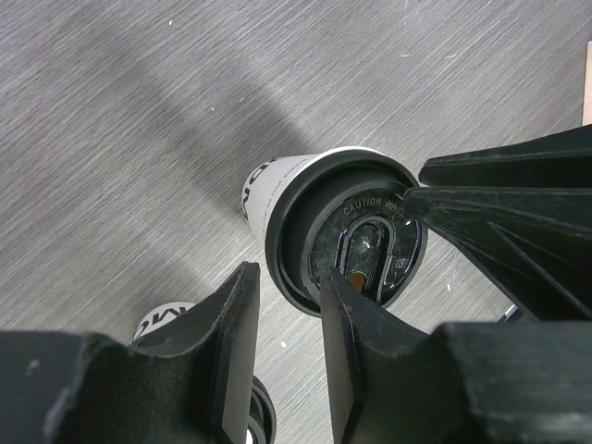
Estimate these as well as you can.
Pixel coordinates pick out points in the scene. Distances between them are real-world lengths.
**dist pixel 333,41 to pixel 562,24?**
255 millimeters

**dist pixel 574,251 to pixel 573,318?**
32 millimeters

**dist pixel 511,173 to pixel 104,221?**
238 millimeters

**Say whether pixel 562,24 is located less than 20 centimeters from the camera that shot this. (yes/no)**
No

